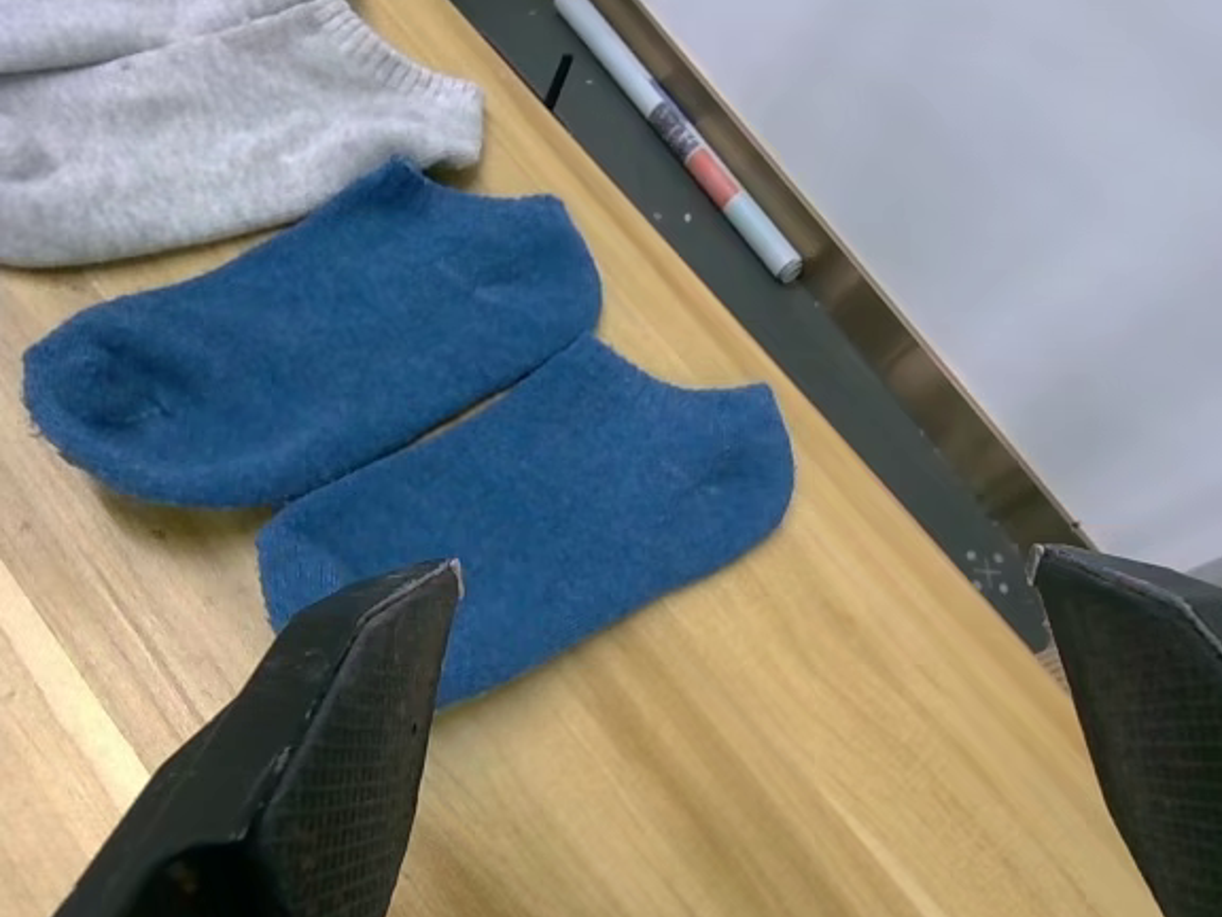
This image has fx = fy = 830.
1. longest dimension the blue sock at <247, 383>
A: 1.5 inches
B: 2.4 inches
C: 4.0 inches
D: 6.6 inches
D: 6.6 inches
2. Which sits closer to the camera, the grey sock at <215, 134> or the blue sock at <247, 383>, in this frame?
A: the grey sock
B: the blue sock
B: the blue sock
